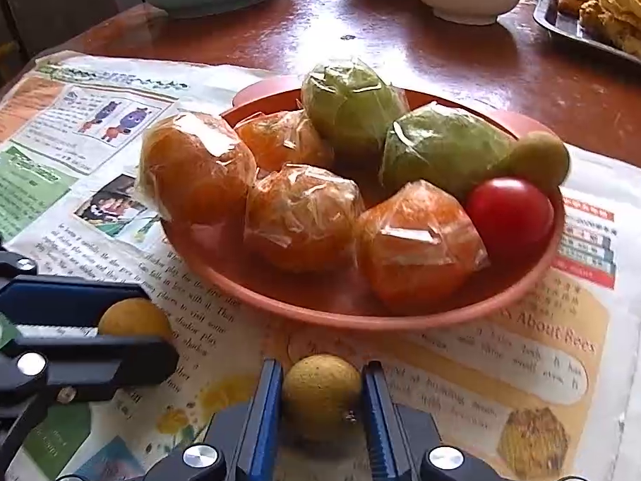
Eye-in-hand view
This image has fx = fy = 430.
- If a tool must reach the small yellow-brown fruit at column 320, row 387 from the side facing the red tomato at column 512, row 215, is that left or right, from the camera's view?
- Right
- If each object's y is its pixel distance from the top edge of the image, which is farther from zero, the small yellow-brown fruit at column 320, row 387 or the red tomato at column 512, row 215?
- The small yellow-brown fruit
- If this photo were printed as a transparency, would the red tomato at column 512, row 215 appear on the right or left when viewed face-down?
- Left
